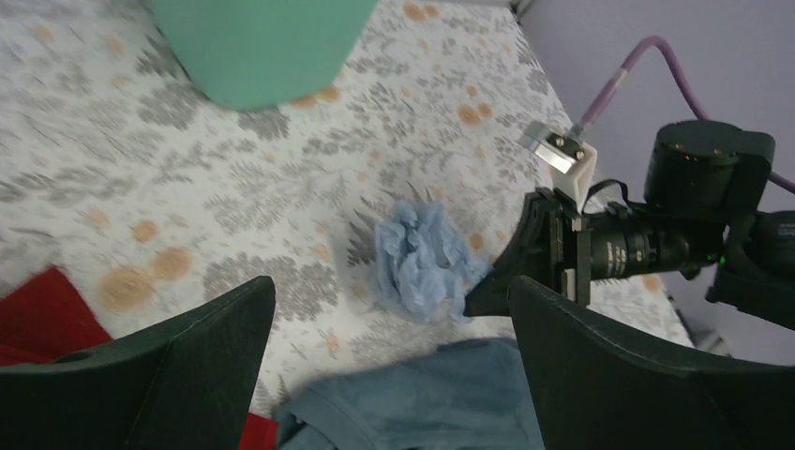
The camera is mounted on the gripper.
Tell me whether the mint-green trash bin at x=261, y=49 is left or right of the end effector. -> Left.
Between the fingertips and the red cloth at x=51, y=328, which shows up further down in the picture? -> The red cloth at x=51, y=328.
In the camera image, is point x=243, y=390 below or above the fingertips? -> Below.
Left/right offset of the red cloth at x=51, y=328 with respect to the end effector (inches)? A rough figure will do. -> Left: 10 in.
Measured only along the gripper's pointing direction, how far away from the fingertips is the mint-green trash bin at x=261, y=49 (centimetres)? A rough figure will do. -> About 27 cm.
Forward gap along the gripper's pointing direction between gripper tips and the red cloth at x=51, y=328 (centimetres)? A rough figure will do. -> About 5 cm.
